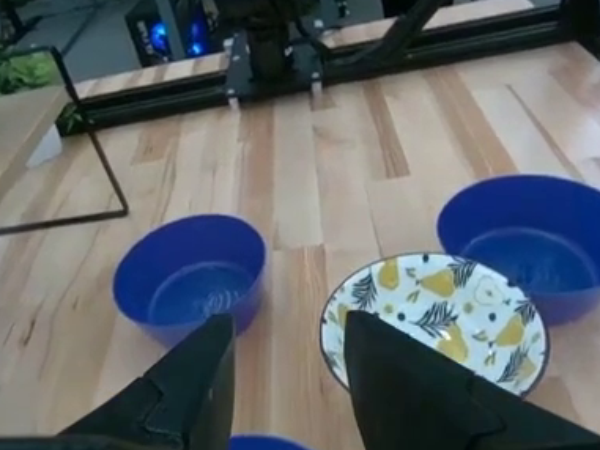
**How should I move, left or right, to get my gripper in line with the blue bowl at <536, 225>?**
right

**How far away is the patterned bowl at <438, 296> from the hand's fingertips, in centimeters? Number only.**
25.6

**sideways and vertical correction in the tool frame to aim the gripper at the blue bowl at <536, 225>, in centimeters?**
21.2 to the right and 6.1 down

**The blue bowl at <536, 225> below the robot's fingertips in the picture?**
no

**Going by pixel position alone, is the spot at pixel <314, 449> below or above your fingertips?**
below

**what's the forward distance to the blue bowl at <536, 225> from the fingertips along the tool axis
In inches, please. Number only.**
11.0

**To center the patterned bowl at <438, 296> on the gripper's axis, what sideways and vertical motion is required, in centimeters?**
11.5 to the right and 8.9 down

